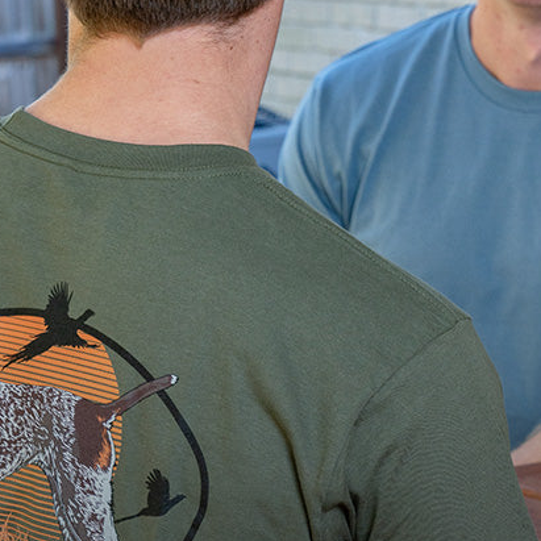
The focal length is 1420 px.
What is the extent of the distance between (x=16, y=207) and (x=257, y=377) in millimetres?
260

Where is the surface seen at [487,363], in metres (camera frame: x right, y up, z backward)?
(0.18, -0.08, -1.15)

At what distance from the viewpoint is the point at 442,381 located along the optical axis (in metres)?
1.11

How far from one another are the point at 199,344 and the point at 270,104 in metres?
4.83

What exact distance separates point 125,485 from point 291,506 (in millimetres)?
132

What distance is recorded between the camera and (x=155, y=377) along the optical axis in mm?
1111

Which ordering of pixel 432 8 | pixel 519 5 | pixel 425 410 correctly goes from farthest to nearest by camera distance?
pixel 432 8
pixel 519 5
pixel 425 410

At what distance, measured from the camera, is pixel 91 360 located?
113cm

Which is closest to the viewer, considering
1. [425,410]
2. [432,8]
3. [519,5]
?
[425,410]

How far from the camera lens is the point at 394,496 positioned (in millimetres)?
1106

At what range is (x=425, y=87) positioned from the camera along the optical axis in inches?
106

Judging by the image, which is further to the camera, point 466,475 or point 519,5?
point 519,5

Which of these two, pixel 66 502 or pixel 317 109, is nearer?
pixel 66 502

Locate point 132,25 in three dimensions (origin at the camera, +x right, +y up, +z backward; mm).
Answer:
(-117, 207, -1195)

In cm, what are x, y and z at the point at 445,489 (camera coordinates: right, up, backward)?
(14, -17, -111)

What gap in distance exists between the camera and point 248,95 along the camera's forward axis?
1247 mm

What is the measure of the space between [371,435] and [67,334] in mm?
255

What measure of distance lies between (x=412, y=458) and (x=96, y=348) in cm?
26

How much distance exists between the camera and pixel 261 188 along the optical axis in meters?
1.17

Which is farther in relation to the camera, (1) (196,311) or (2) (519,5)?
(2) (519,5)

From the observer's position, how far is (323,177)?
107 inches

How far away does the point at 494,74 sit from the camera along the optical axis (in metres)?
2.65

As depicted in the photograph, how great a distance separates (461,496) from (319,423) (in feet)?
0.42
